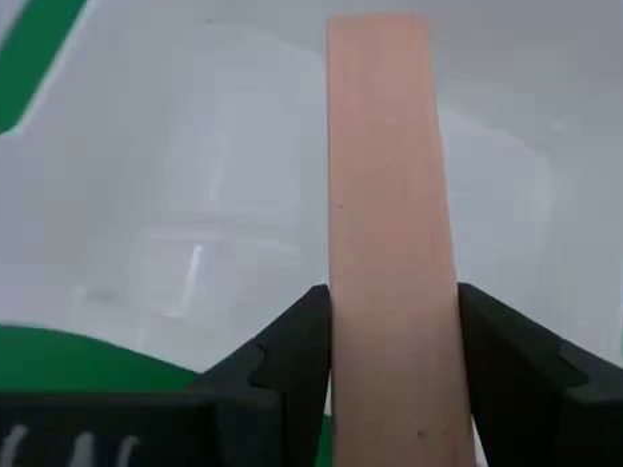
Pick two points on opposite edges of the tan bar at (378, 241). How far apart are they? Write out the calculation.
Actual size ~ 2.9 cm
Opposite edges: (328, 243), (450, 239)
Size in the image = sqrt((450 - 328)**2 + (243 - 239)**2) = 122 px
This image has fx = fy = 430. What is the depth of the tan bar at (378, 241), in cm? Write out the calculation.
Depth = focal length * actual size / size in the image = 430 * 2.9 / 122 = 10.2 cm
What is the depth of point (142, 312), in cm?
16.0
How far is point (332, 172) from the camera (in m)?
0.109
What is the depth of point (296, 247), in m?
0.175
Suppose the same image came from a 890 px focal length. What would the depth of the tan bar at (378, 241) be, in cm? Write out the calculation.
Depth = focal length * actual size / size in the image = 890 * 2.9 / 122 = 21.2 cm
